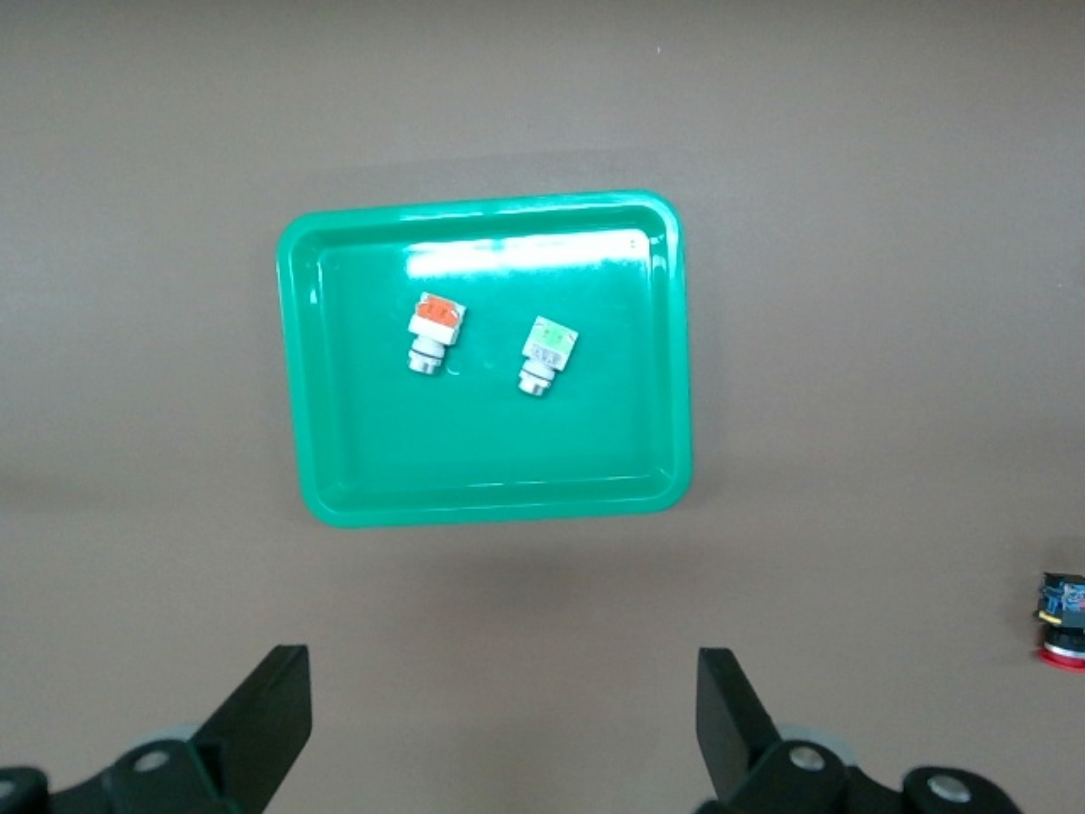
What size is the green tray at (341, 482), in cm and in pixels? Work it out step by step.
Real size: about 32.9 cm
Opposite edges: (289, 373), (686, 348)
Size in the image = sqrt((686 - 289)^2 + (373 - 348)^2) = 398 px
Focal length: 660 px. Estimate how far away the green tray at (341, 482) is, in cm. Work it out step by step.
Distance from the camera = focal length * real size / size in the image = 660 * 32.9 / 398 = 54.6 cm
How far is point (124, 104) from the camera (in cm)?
55.2
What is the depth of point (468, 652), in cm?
60.2
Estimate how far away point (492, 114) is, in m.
0.545
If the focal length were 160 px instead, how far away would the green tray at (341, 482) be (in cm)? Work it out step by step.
Distance from the camera = focal length * real size / size in the image = 160 * 32.9 / 398 = 13.2 cm
